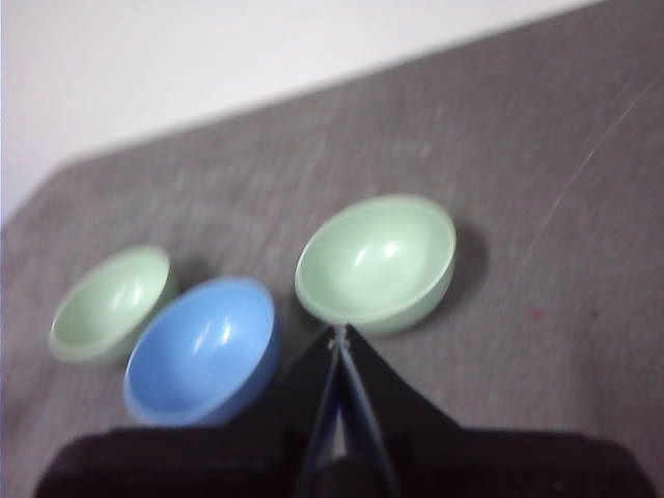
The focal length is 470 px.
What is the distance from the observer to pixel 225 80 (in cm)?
80.8

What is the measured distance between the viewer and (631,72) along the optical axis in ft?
1.613

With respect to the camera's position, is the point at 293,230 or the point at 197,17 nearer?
the point at 293,230

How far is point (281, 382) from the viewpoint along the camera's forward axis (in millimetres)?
96

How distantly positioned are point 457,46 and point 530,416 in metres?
0.563

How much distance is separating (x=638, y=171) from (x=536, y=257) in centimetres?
12.0

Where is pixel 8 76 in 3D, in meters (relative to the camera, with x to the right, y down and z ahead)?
(-0.615, -0.318, 0.866)

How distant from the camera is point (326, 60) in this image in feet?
2.471

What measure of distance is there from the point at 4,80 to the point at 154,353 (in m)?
0.765

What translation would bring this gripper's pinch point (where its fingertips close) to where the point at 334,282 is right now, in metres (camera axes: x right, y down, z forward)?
(-0.005, 0.006, 0.289)

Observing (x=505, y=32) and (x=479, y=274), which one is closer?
(x=479, y=274)

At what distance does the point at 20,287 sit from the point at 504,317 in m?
0.680

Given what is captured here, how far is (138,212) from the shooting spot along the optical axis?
71.1 centimetres

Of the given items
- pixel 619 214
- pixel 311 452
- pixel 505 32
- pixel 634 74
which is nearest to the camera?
pixel 311 452

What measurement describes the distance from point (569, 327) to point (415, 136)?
0.311 metres

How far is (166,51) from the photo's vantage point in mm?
785

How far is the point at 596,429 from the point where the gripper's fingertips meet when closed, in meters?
0.229

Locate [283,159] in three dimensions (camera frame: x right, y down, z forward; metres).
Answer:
(-0.079, -0.123, 0.654)

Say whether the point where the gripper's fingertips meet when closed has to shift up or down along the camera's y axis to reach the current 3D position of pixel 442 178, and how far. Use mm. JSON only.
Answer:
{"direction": "up", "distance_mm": 98}

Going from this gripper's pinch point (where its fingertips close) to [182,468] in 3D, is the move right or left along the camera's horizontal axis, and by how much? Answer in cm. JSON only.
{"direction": "left", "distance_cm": 1.8}

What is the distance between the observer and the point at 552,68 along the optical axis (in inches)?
21.66

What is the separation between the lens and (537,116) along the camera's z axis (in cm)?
50.1

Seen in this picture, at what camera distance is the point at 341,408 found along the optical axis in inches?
4.67

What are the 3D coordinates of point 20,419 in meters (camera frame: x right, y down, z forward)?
(-0.333, 0.180, 0.487)

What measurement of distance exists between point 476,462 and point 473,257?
36.7 centimetres

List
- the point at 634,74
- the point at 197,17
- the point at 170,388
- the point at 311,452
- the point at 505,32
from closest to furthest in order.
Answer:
the point at 311,452, the point at 170,388, the point at 634,74, the point at 505,32, the point at 197,17

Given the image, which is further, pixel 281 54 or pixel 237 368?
pixel 281 54
